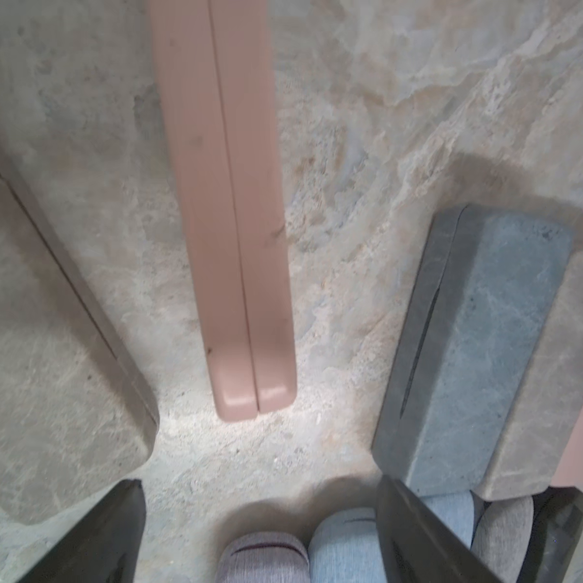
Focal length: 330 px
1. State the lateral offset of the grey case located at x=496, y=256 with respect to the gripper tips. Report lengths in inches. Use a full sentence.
The sideways correction needed to align the end effector with the grey case located at x=496, y=256 is 4.7 in right.
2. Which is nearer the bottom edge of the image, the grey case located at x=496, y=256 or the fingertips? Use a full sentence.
The fingertips are closer to the bottom edge than the grey case located at x=496, y=256.
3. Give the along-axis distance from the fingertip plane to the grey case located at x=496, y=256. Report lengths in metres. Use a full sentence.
Projected onto the approach axis, the distance from the fingertips to the grey case located at x=496, y=256 comes to 0.097 m.
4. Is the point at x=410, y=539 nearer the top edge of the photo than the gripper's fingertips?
No.
